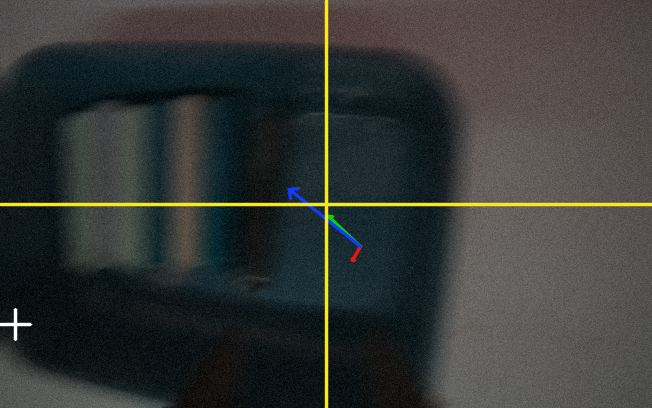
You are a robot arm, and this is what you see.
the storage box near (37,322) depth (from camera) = 21.9cm
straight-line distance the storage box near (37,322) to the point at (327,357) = 28.1cm
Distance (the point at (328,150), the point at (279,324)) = 16.6cm
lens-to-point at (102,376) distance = 19.2cm
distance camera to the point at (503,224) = 23.3cm
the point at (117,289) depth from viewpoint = 25.5cm
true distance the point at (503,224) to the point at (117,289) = 38.6cm
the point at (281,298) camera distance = 24.7cm
